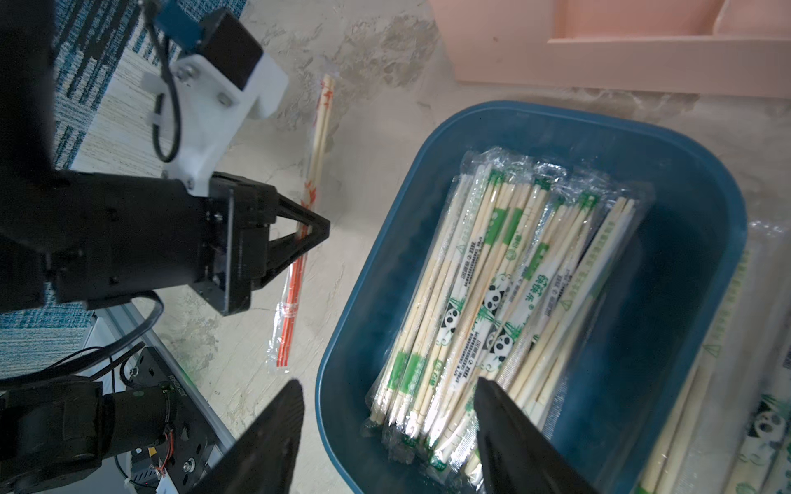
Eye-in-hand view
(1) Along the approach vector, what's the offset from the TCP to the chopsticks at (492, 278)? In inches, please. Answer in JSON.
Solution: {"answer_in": 4.5}
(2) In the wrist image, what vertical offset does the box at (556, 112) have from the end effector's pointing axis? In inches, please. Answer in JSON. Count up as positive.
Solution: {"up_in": 3.1}
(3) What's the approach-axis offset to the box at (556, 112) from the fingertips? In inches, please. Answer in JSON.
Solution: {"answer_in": 4.6}
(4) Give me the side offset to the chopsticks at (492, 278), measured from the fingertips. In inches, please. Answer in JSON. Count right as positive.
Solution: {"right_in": 3.0}
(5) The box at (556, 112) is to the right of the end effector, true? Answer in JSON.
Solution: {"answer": true}
